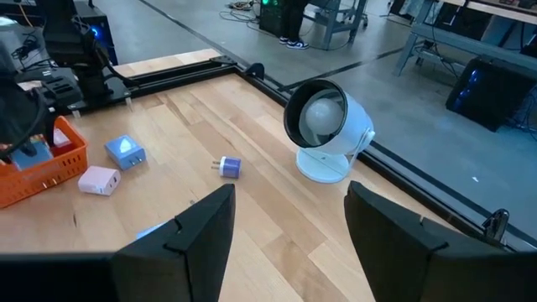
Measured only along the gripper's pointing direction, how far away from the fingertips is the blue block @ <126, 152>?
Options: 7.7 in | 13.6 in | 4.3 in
13.6 in
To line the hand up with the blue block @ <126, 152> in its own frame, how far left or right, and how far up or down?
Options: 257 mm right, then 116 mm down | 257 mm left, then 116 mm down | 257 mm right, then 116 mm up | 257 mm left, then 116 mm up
257 mm left, then 116 mm down
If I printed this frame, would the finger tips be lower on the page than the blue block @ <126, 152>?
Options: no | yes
yes
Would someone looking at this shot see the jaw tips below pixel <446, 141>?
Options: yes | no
yes
